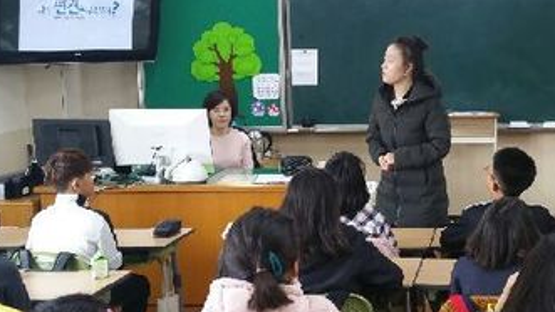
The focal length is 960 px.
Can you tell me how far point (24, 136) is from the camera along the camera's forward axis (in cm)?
791

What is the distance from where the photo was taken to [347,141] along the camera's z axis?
7.86 m

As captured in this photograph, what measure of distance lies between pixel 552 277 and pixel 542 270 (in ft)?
0.12

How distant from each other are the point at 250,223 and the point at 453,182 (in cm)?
546

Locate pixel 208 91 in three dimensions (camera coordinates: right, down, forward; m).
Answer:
(-0.56, -0.53, 7.85)

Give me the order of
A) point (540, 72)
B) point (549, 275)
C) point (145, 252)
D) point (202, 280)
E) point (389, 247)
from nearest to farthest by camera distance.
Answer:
point (549, 275) → point (389, 247) → point (145, 252) → point (202, 280) → point (540, 72)

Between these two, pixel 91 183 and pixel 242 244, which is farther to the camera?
pixel 91 183

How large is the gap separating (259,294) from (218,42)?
5575 millimetres

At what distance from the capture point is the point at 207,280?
567cm

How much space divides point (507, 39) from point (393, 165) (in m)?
3.01

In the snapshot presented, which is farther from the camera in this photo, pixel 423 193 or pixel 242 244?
pixel 423 193

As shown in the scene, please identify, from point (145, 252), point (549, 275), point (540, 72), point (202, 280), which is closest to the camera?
point (549, 275)

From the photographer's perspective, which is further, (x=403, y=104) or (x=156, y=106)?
(x=156, y=106)

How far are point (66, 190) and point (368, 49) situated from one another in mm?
3753

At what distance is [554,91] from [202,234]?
10.9 ft

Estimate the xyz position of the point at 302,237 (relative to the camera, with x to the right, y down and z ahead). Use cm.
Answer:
(8, 27, 316)

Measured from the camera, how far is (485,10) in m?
7.47

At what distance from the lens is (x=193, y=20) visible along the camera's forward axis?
7.83 m

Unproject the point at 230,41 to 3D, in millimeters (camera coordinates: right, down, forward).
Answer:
(-377, -931, 7790)

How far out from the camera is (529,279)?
2.20 meters

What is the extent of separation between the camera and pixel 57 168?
4.40m

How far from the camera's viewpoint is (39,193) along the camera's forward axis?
19.4ft

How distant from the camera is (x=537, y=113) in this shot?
7483 mm
